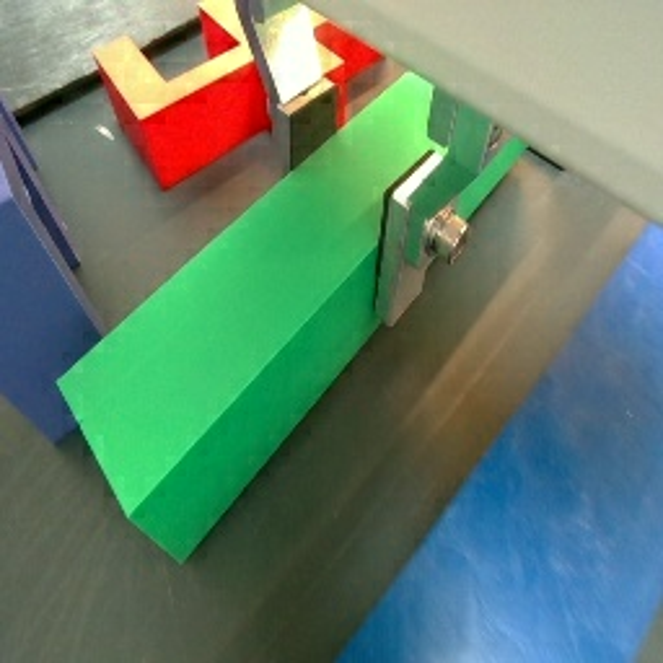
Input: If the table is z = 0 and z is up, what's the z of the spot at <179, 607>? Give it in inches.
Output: about 0.0 inches
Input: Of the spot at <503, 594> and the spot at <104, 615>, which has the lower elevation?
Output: the spot at <104, 615>
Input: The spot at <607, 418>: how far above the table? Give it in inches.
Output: about 1.5 inches
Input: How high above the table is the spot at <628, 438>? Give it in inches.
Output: about 1.5 inches
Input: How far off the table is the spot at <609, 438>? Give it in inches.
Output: about 1.5 inches
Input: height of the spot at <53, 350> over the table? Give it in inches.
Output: about 1.1 inches
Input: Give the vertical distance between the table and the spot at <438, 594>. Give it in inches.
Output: about 1.5 inches
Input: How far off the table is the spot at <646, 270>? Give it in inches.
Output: about 1.5 inches
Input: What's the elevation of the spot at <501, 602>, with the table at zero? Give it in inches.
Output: about 1.5 inches
